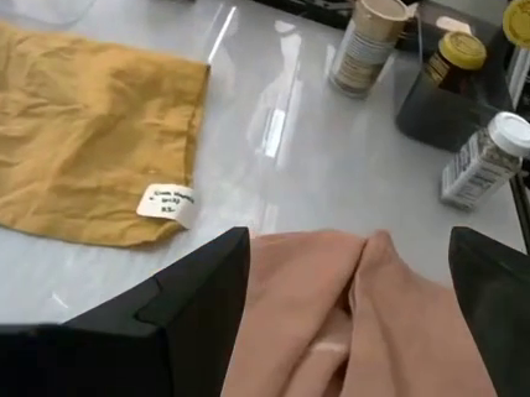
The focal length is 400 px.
The side of the image the mustard cloth seen at column 60, row 114 must move toward to reach the white-lidded jar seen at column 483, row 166 is the right.
If the robot picked up the lid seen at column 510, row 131, it would carry it to the mustard cloth seen at column 60, row 114 by moving it to the left in the frame.
